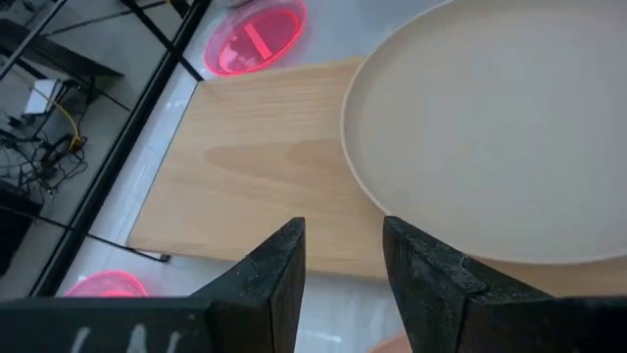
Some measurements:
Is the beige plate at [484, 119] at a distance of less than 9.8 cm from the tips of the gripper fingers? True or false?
false
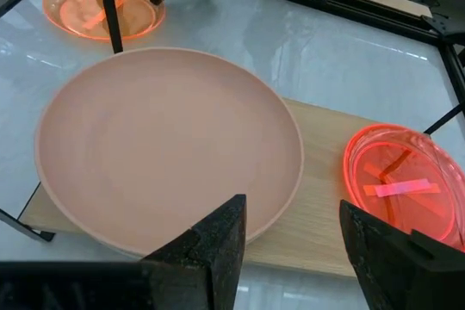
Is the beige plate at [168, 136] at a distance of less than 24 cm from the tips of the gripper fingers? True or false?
true
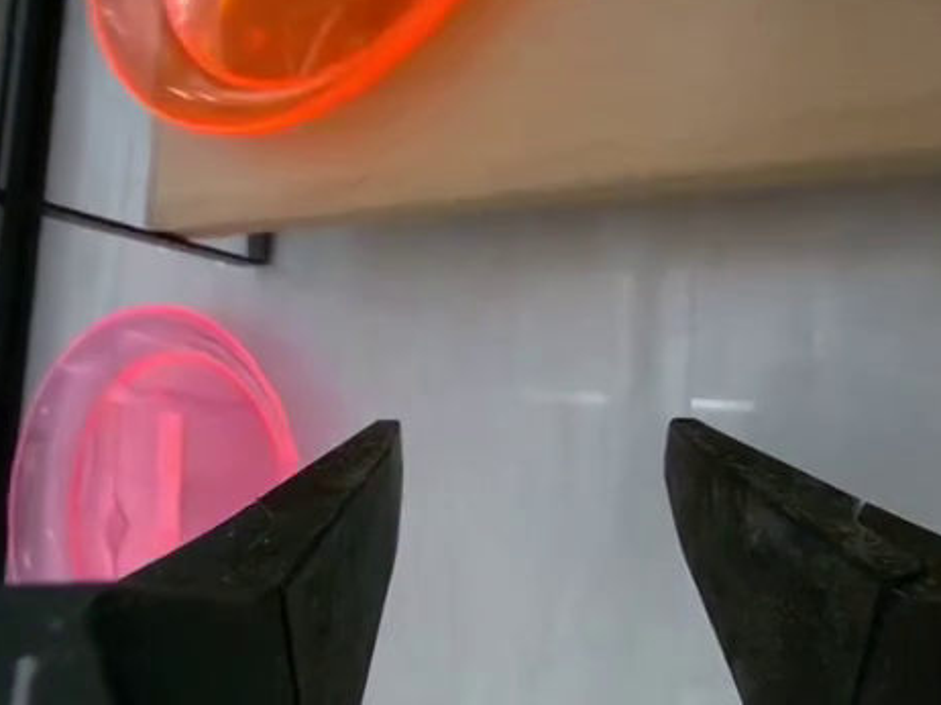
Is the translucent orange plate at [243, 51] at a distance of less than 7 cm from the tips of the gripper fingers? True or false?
false
